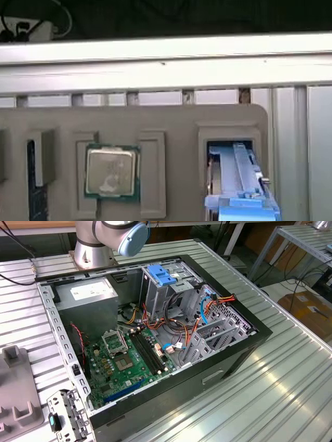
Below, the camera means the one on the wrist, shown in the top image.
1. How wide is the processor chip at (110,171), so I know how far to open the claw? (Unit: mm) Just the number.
35
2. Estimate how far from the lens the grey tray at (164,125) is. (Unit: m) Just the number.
0.299
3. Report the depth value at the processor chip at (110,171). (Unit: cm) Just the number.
28.8
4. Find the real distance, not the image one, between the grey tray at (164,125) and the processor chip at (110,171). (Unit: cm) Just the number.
4.8
